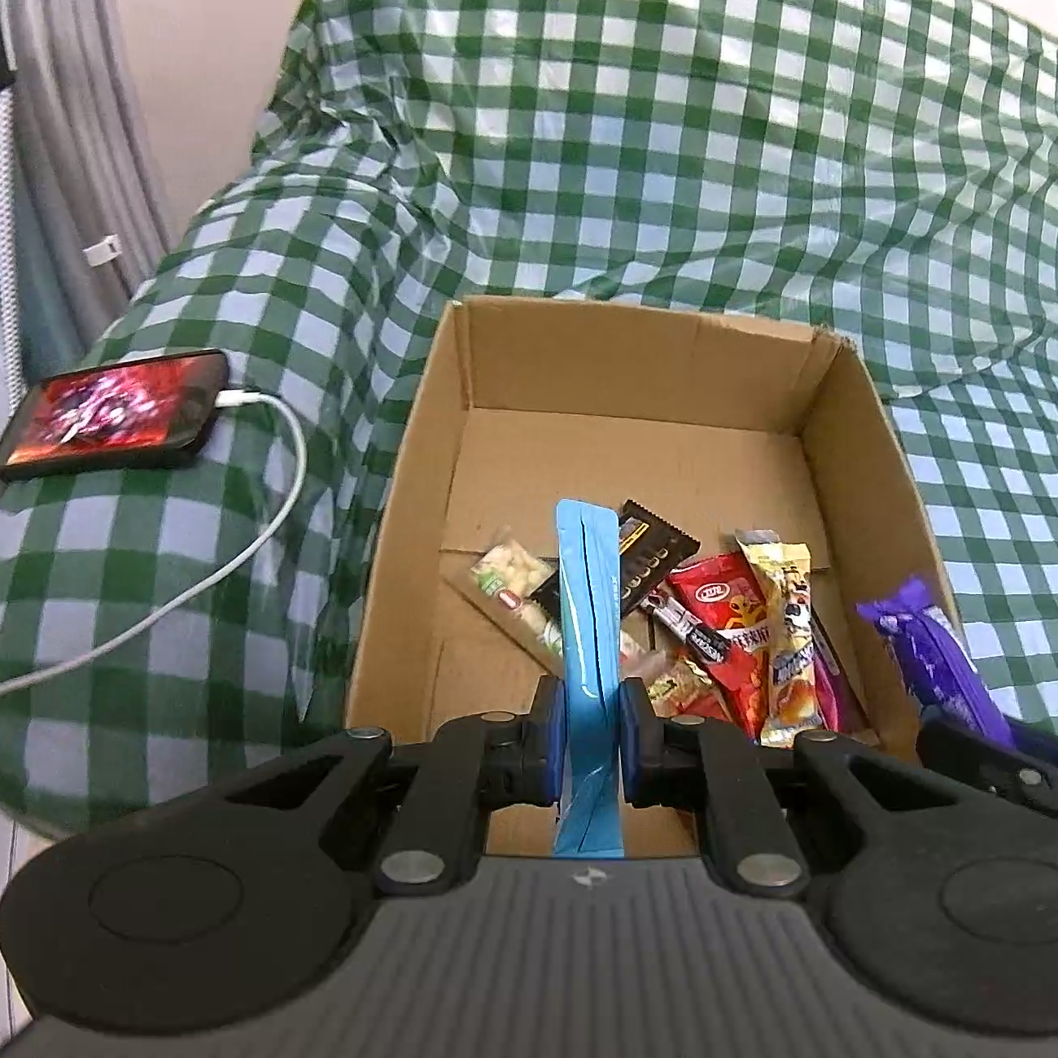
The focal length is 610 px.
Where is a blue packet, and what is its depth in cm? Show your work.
Position in the image: (586, 531)
Endpoints: (564, 678), (618, 678)
Size in pixels = 618 - 564 = 54 px
Actual size ≈ 1.3 cm
Depth = focal length × actual size / size in pixels = 610 × 1.3 / 54 = 14.7 cm
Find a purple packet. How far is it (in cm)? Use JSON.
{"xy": [938, 674], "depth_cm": 17.2}
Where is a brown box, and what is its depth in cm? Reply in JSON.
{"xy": [726, 424], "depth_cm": 45.9}
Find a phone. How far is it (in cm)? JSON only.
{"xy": [138, 413], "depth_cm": 24.8}
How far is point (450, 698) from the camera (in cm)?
32.5
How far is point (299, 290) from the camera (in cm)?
36.4
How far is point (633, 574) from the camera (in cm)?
34.4
